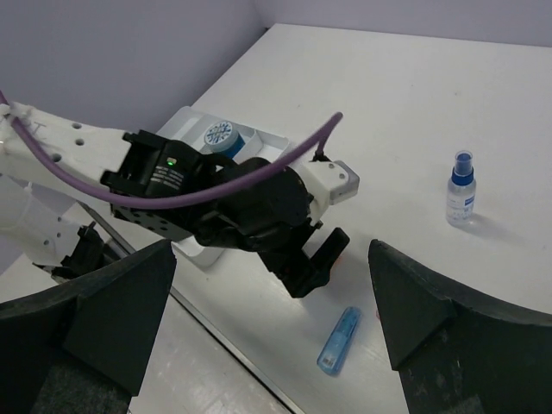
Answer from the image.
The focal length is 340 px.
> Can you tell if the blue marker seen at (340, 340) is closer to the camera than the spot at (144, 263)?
no
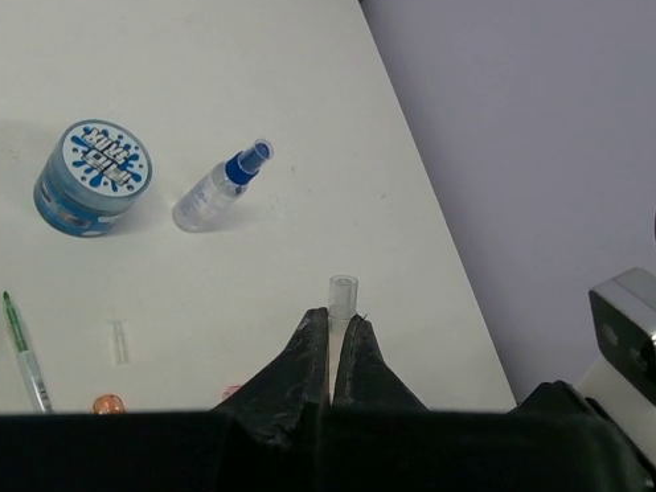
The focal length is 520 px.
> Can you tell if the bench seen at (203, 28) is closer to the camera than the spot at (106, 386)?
no
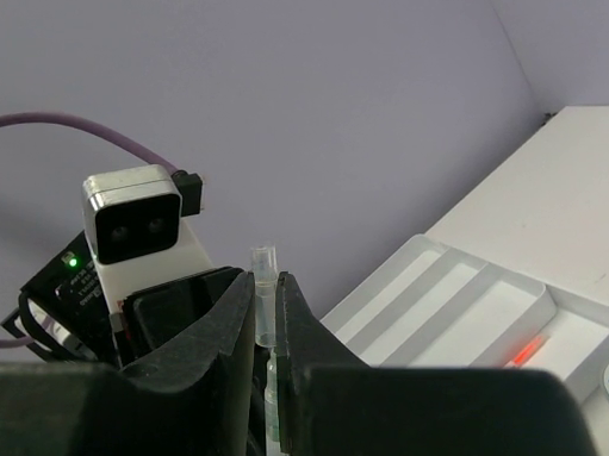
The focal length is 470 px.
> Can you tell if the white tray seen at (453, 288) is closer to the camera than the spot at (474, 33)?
yes
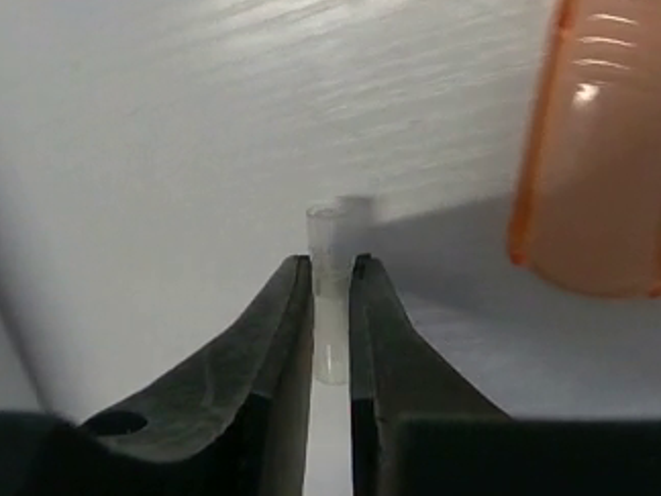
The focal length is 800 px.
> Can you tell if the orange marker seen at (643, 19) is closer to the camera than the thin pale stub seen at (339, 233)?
yes
